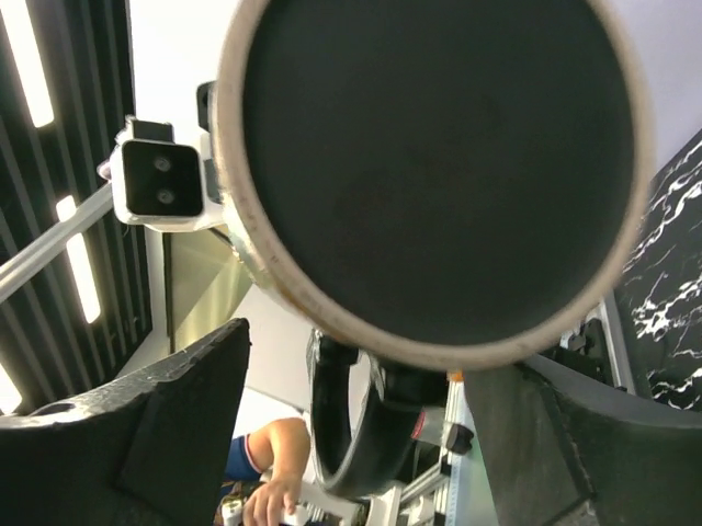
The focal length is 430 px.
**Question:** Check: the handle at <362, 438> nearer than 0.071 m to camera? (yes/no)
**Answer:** No.

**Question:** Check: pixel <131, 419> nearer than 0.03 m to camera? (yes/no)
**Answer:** No.

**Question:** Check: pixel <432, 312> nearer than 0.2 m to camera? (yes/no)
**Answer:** Yes.

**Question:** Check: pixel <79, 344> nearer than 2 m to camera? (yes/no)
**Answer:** No.

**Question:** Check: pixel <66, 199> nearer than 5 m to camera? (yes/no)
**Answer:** Yes.

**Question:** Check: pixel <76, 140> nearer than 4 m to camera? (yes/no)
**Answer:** Yes.

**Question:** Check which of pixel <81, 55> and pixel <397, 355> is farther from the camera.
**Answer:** pixel <81, 55>

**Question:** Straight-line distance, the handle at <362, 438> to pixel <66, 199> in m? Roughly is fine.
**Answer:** 2.84

